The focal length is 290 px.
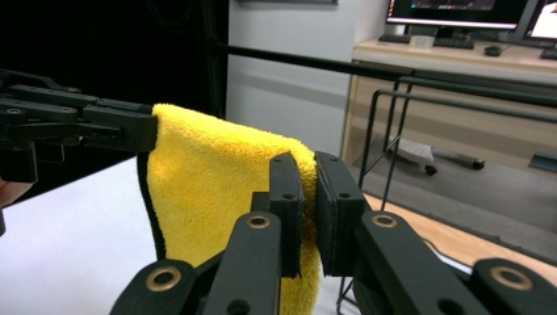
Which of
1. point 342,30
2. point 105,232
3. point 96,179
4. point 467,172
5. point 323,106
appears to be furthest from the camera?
point 467,172

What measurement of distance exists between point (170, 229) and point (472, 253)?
450 mm

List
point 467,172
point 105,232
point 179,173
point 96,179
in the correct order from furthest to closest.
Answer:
1. point 467,172
2. point 96,179
3. point 105,232
4. point 179,173

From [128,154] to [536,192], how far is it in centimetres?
232.1

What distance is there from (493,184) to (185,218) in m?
1.98

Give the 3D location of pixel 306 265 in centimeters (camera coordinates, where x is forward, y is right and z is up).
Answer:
(9.8, 1.0, -3.7)

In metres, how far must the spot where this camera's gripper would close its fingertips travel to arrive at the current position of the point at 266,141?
0.02

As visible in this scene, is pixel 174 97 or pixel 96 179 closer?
pixel 96 179

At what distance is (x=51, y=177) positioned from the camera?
1285 mm

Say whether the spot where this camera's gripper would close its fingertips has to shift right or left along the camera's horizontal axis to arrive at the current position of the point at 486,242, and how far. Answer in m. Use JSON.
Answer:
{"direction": "right", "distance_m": 0.325}

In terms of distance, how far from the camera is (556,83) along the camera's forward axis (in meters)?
1.00

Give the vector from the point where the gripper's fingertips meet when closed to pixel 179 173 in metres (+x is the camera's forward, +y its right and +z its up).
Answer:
(0.056, -0.067, -0.003)

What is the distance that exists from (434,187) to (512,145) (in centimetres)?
50.4

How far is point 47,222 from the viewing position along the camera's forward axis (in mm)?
450

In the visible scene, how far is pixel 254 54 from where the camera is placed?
1369 mm

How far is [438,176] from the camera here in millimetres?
1718

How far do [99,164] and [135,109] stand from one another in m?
1.55

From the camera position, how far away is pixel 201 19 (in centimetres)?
145.8

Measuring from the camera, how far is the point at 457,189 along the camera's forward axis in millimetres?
1606

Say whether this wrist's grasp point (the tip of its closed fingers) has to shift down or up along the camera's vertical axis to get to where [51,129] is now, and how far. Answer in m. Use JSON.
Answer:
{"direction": "up", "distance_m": 0.021}

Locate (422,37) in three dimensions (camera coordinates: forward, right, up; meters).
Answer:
(1.306, 0.665, 0.552)

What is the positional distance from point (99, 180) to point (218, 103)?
1.20 metres

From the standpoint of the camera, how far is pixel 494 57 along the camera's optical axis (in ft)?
3.81

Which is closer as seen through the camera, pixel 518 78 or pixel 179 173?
pixel 179 173

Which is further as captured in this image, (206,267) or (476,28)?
(476,28)

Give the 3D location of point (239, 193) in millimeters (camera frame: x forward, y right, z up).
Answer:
(134, -18, -17)

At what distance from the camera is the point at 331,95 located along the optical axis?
5.089 ft
